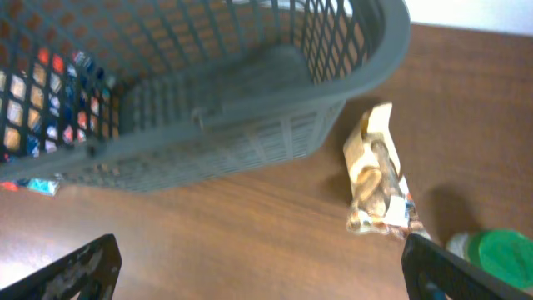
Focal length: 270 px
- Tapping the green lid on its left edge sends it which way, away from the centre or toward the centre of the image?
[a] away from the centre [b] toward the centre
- a
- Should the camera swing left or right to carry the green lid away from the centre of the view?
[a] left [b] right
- a
